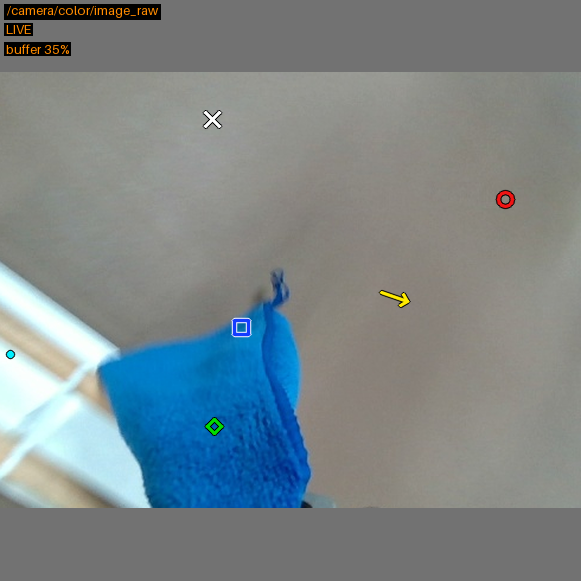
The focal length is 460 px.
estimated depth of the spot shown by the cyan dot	29.8 centimetres.
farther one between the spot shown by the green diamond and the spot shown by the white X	The spot shown by the white X.
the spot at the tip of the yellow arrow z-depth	47.1 centimetres.
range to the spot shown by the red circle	57.6 centimetres.
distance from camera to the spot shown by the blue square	15.0 centimetres.
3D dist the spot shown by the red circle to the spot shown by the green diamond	56.4 centimetres.
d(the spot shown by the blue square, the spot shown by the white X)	29.9 centimetres.
